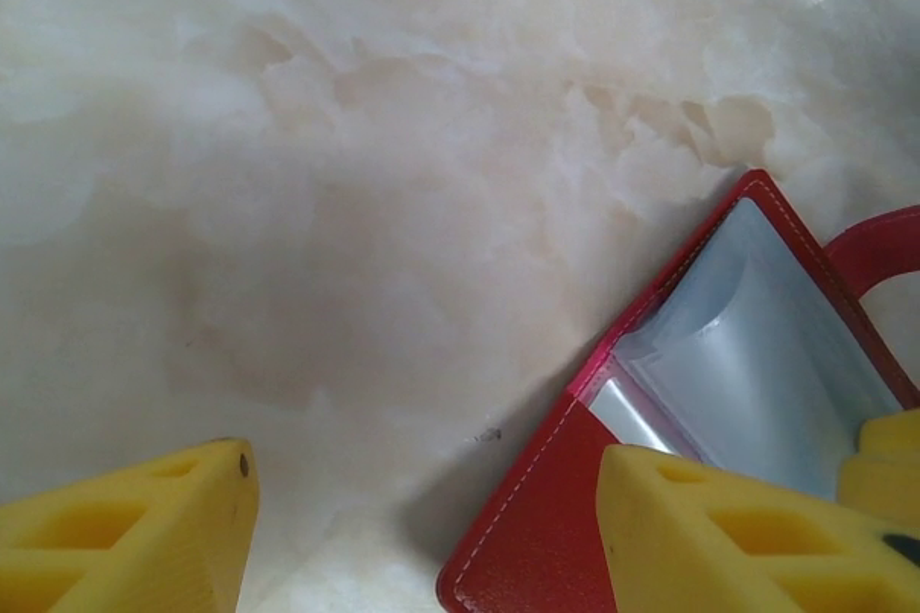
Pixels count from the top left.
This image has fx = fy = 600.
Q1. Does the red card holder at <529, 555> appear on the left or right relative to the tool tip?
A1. right

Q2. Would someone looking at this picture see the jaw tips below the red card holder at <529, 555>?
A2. no

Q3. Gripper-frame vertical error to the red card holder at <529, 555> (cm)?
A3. down by 5.8 centimeters

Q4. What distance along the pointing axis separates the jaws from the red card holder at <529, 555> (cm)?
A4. approx. 2.9 centimeters

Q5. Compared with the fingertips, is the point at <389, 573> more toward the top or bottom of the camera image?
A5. bottom

